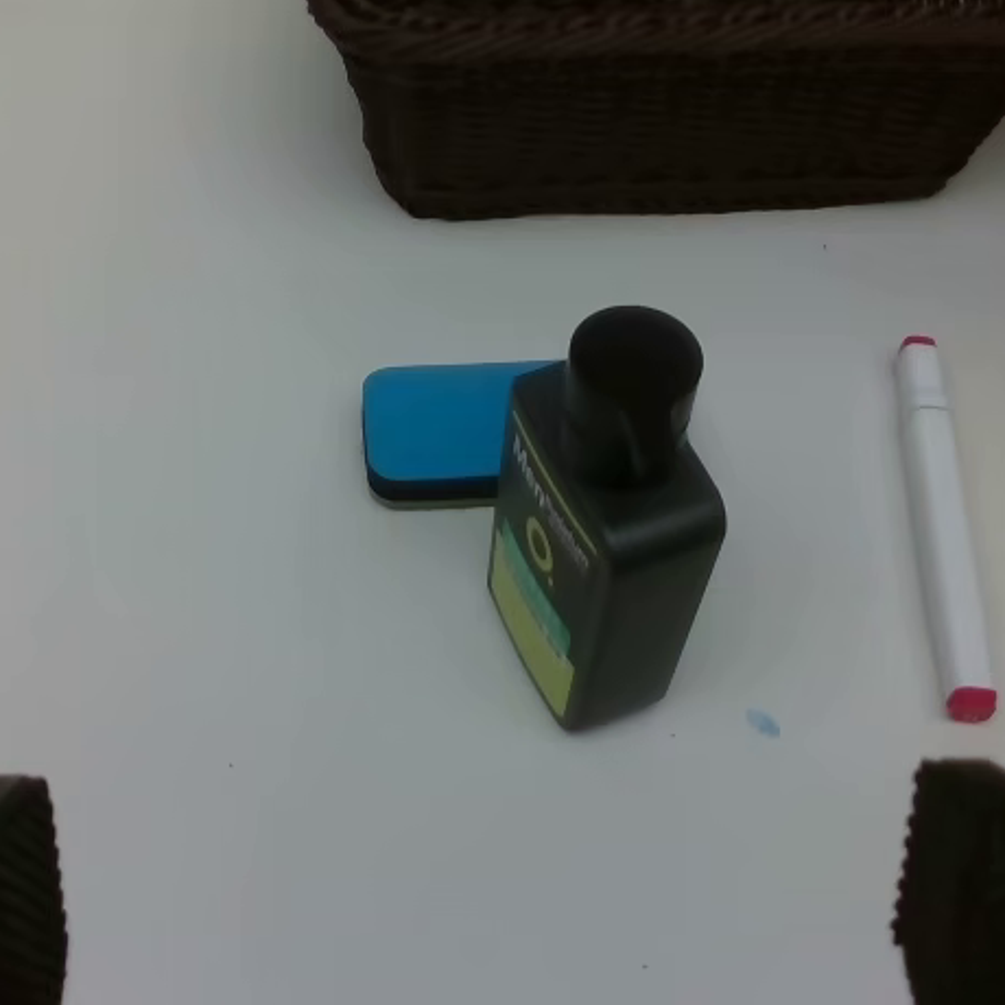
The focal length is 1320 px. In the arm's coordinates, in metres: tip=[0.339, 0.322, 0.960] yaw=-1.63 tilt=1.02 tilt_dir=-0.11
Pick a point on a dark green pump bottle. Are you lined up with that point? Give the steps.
Dark green pump bottle: pixel (612, 514)
Where the gripper would land if lowered vertically: below the picture
Error right in the picture ≈ 0.053 m
Error up in the picture ≈ 0.134 m
Picture right, in the arm's axes = (cos(yaw), sin(yaw)) = (cos(-1.63), sin(-1.63)) = (-0.059, -0.998)
Picture up, in the arm's axes = (-sin(yaw), cos(yaw)) = (0.998, -0.059)
Move = error right × picture right + error up × picture up = 0.053 × (-0.059, -0.998) + 0.134 × (0.998, -0.059) = (0.131, -0.061) m
New position = tip + move = (0.339, 0.322) + (0.131, -0.061) = (0.470, 0.261) m
Length of the move = √(0.131² + (-0.061)²) = 0.145 m
Lined up (within 0.02 m)? 0.145 ≥ 0.02, so no
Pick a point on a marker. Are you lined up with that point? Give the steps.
Marker: pixel (927, 431)
Where the gripper would land if lowered vertically: below the picture
Error right in the picture ≈ 0.189 m
Error up in the picture ≈ 0.234 m
Picture right, in the arm's axes = (cos(yaw), sin(yaw)) = (cos(-1.63), sin(-1.63)) = (-0.059, -0.998)
Picture up, in the arm's axes = (-sin(yaw), cos(yaw)) = (0.998, -0.059)
Move = error right × picture right + error up × picture up = 0.189 × (-0.059, -0.998) + 0.234 × (0.998, -0.059) = (0.222, -0.202) m
New position = tip + move = (0.339, 0.322) + (0.222, -0.202) = (0.561, 0.120) m
Length of the move = √(0.222² + (-0.202)²) = 0.300 m
Lined up (within 0.02 m)? 0.300 ≥ 0.02, so no
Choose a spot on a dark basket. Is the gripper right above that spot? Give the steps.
Dark basket: pixel (525, 86)
Where the gripper would land if lowered vertically: below the picture
Error right in the picture ≈ 0.044 m
Error up in the picture ≈ 0.328 m
Picture right, in the arm's axes = (cos(yaw), sin(yaw)) = (cos(-1.63), sin(-1.63)) = (-0.059, -0.998)
Picture up, in the arm's axes = (-sin(yaw), cos(yaw)) = (0.998, -0.059)
Move = error right × picture right + error up × picture up = 0.044 × (-0.059, -0.998) + 0.328 × (0.998, -0.059) = (0.325, -0.063) m
New position = tip + move = (0.339, 0.322) + (0.325, -0.063) = (0.664, 0.259) m
Length of the move = √(0.325² + (-0.063)²) = 0.331 m
Lined up (within 0.02 m)? 0.331 ≥ 0.02, so no
